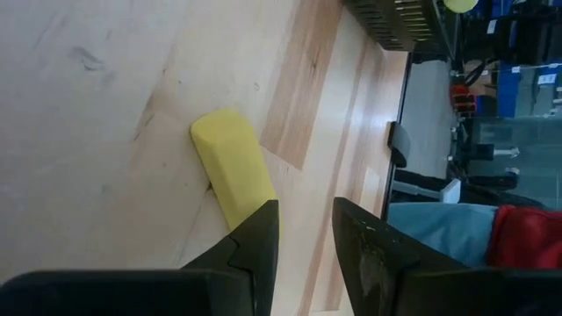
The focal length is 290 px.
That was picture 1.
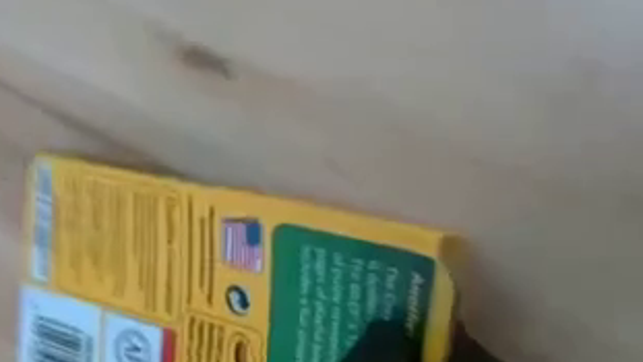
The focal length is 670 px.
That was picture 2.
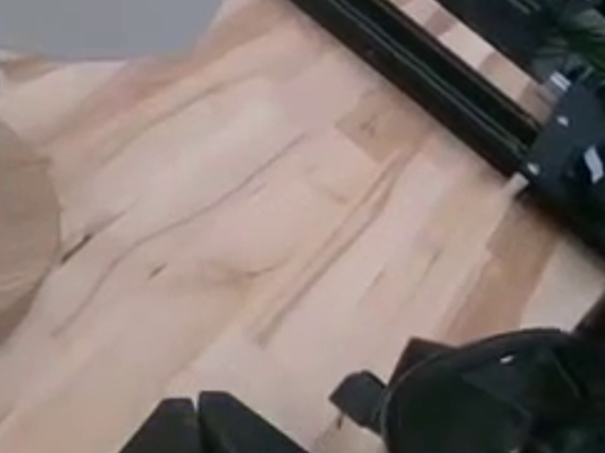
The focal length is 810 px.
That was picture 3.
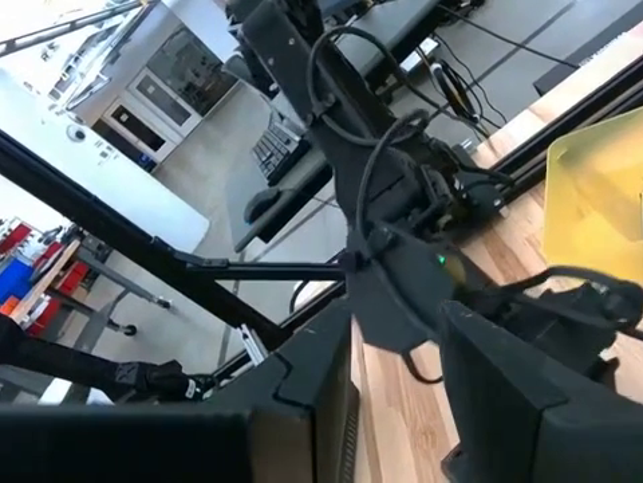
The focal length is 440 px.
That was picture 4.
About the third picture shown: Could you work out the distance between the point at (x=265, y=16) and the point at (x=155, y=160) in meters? 0.227 metres
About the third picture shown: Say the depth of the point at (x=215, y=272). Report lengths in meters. 0.436 metres
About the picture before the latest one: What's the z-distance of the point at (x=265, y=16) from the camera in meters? 0.651 metres
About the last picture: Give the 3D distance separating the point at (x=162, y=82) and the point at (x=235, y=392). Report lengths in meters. 5.455 metres
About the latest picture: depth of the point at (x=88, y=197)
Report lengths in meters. 0.579 metres
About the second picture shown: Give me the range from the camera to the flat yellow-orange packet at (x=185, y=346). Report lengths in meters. 0.131 metres
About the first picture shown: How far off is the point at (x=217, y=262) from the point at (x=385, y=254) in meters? 0.038 metres
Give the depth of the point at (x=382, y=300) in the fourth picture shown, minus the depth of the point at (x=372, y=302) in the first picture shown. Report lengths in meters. 0.170 metres
